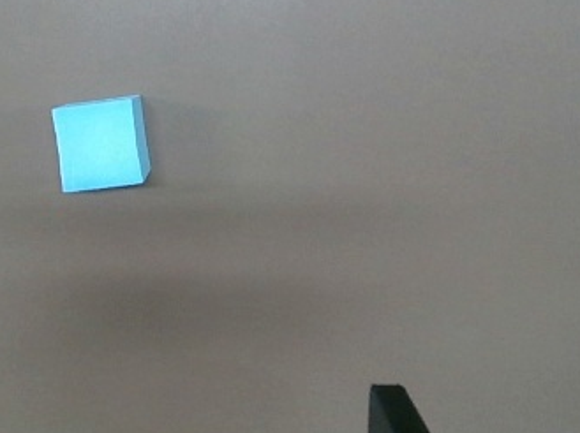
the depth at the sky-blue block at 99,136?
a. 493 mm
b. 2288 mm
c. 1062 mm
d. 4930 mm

a.

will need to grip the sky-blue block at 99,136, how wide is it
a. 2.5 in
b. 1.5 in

a.

